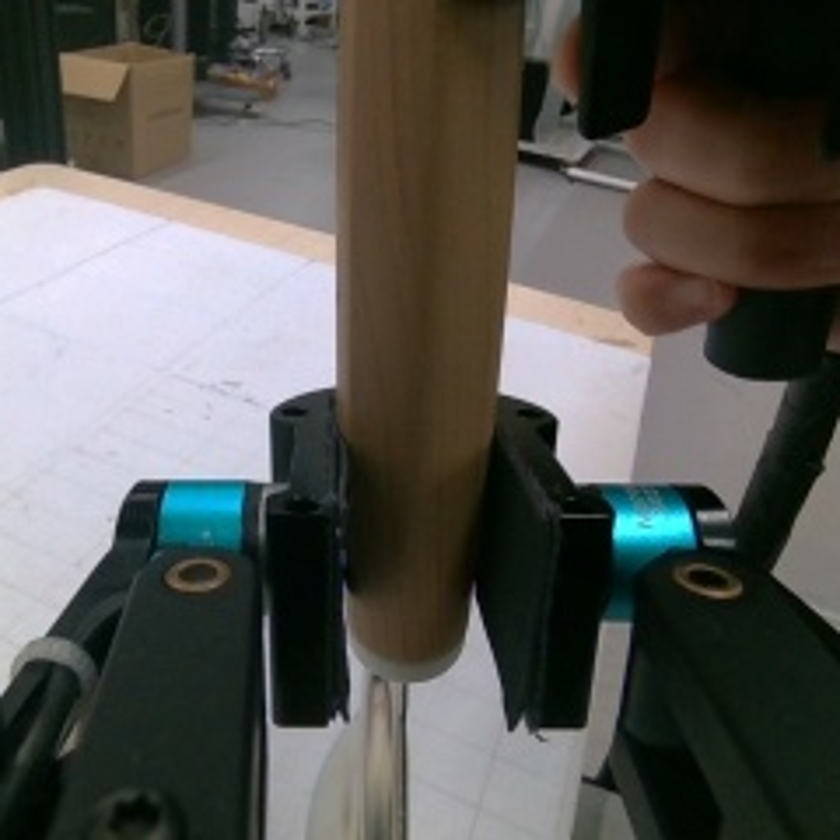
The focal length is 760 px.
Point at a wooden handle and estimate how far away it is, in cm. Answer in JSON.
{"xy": [428, 50], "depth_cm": 7.4}
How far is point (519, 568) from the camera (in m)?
0.085
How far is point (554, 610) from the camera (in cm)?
7.8
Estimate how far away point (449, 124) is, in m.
0.077
